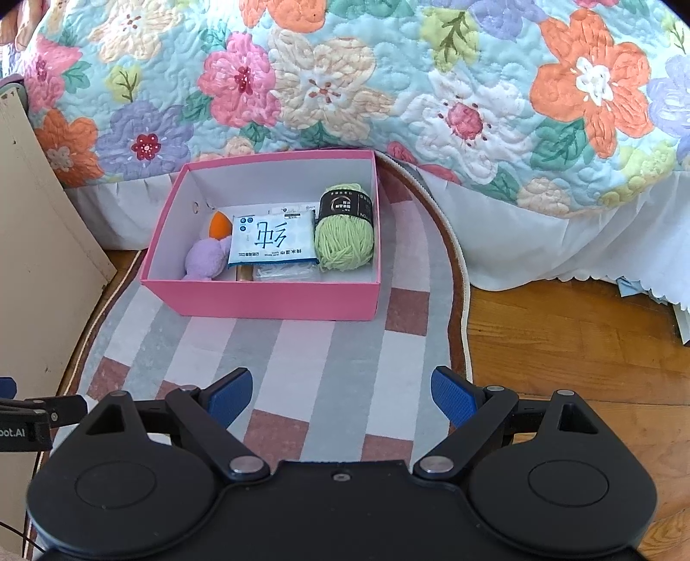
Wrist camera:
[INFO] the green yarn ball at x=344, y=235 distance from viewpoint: 38 cm.
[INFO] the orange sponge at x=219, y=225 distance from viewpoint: 43 cm.
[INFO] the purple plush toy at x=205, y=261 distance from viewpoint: 40 cm.
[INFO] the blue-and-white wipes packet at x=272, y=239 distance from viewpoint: 40 cm.
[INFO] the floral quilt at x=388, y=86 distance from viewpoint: 27 cm.
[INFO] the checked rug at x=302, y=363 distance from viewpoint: 38 cm.
